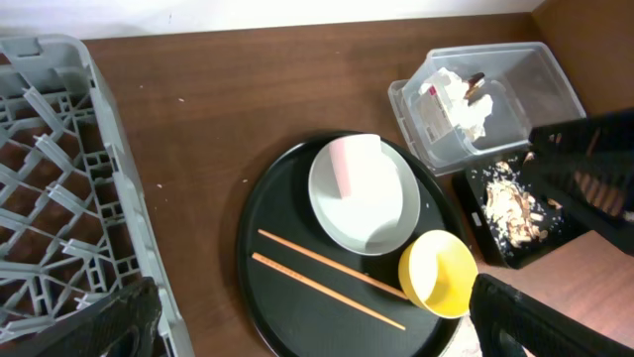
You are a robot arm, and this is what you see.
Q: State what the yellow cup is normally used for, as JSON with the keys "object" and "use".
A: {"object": "yellow cup", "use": "holding drinks"}
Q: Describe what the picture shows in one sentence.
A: A wooden table holds a grey plastic rack, a round black tray with a white plate, a pink cup, a yellow cup and two thin orange sticks, and two containers with small items in them.
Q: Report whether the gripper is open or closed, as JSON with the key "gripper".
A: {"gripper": "open"}
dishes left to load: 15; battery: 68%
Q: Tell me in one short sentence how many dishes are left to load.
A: There are 15 dishes left to load.
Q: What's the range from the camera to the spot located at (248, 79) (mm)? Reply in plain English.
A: From where the picture was taken, the spot located at (248, 79) is about 510 mm away.
